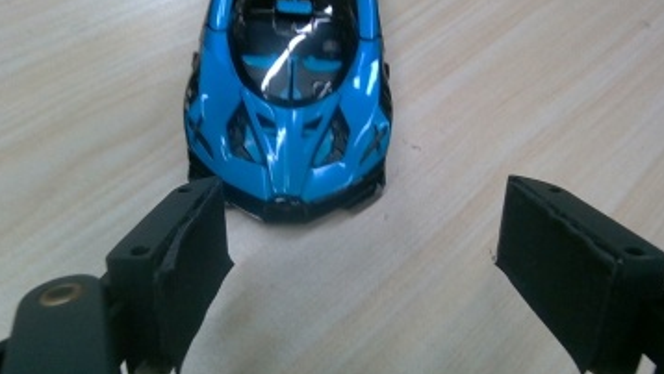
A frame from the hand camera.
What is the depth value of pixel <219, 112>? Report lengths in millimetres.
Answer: 127 millimetres.
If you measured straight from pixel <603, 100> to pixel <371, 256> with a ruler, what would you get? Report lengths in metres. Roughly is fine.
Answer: 0.13 metres.
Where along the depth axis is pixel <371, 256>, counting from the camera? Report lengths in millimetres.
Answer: 135 millimetres.
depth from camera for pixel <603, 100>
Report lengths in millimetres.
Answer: 177 millimetres.
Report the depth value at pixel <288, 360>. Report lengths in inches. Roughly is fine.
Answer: 5 inches.
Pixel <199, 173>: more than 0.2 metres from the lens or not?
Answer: No.
